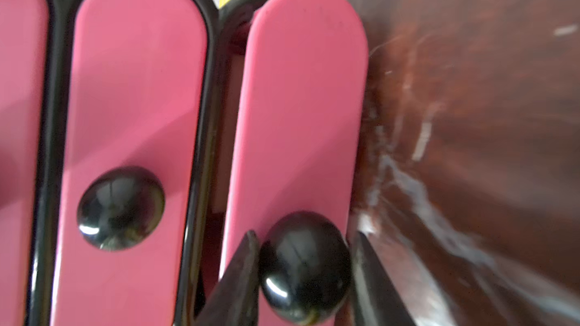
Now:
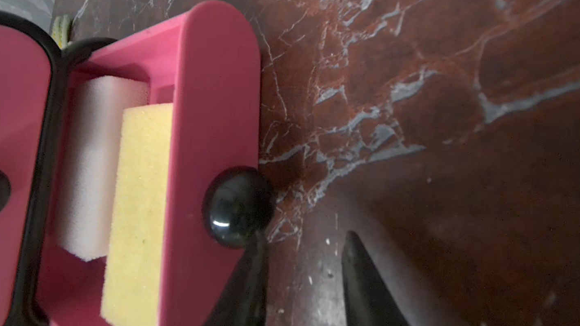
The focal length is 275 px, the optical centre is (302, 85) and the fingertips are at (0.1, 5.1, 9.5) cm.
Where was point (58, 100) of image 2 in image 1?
[215, 79]
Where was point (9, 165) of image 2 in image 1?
[164, 166]
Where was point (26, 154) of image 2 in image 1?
[183, 151]
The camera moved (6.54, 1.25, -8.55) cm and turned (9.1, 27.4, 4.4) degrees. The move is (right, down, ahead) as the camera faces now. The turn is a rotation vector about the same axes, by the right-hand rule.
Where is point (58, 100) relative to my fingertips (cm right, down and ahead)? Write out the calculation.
Same point in image 1: (215, 79)
Lens distortion: small
Without the rotation = (215, 79) rotated by (-9.1, -27.4, -4.4) degrees = (26, 145)
Disparity in y = 145 - 100 = 45 px
Pixels from centre = 145 - 85 = 60 px
Depth = (focal length * move down - pixels from centre * move ahead) / disparity = (275 * 1.25 - 60 * (-8.55)) / 45 = (343.75 - (-513)) / 45 = 856.75 / 45 = 19.0 cm
Right of the camera = (x - centre x) * depth / focal length = (58 - 302) * 19.0 / 275 = -16.9 cm
Down from the camera = (y - centre y) * depth / focal length = (100 - 85) * 19.0 / 275 = 1.0 cm
From the fingertips = (right, down, depth) - fingertips = (-16.9, 1.0, 19.0) - (0.1, 5.1, 9.5) = (-17.0, -4.1, 9.5) cm
Would closing now pinch that exact spot? no
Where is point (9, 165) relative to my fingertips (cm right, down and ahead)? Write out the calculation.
Same point in image 1: (164, 166)
Lens distortion: small
Without the rotation = (164, 166) rotated by (-9.1, -27.4, -4.4) degrees = (-91, 303)
Disparity in y = 303 - 165 = 138 px
Pixels from centre = 303 - 85 = 218 px
Depth = (focal length * move down - pixels from centre * move ahead) / disparity = (275 * 1.25 - 218 * (-8.55)) / 138 = (343.75 - (-1863.9)) / 138 = 2207.65 / 138 = 16.0 cm
Right of the camera ~ -17.1 cm
Down from the camera ~ 4.3 cm
From the fingertips = (right, down, depth) - fingertips = (-17.1, 4.3, 16.0) - (0.1, 5.1, 9.5) = (-17.2, -0.8, 6.5) cm
Would closing now pinch that exact spot? no
